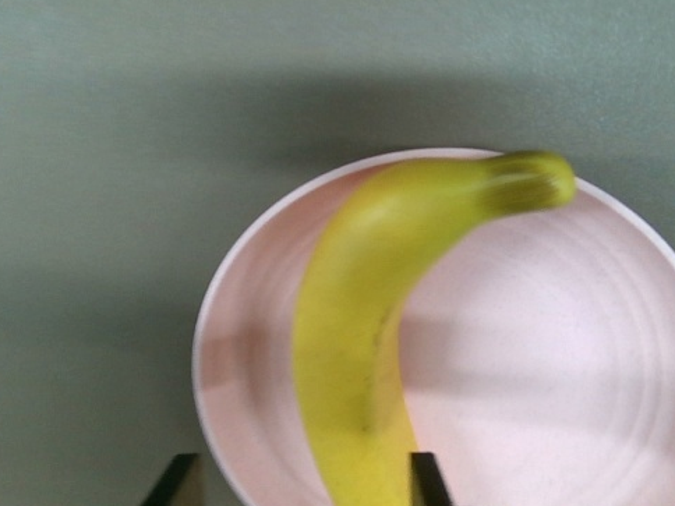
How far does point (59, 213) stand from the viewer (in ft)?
0.815

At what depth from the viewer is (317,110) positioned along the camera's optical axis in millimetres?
211

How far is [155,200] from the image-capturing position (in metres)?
0.236

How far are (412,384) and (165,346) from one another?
11.9cm

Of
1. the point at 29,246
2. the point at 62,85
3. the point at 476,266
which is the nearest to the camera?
the point at 476,266

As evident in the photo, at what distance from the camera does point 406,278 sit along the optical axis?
0.179m

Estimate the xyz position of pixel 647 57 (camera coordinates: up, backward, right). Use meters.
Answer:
(0.065, -0.182, 0.104)

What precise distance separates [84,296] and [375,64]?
0.565 ft

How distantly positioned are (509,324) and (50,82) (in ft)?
0.704

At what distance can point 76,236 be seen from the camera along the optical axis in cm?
25.0

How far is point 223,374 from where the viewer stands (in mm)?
230

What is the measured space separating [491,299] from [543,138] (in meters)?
0.062

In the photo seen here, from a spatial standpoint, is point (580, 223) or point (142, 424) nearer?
point (580, 223)

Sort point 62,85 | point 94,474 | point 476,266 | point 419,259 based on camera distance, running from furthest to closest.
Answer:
point 94,474 > point 62,85 > point 476,266 > point 419,259

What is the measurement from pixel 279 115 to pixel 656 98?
0.441 ft

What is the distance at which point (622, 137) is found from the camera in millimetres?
190

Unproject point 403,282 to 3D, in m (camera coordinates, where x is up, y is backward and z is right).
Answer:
(-0.010, -0.179, 0.022)

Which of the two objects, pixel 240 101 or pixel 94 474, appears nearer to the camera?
pixel 240 101

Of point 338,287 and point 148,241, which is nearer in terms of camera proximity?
point 338,287

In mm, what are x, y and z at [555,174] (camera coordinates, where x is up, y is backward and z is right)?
(24, -166, 67)

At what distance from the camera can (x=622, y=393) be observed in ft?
0.670

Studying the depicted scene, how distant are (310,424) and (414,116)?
121 millimetres

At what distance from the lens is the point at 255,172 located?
0.731 ft
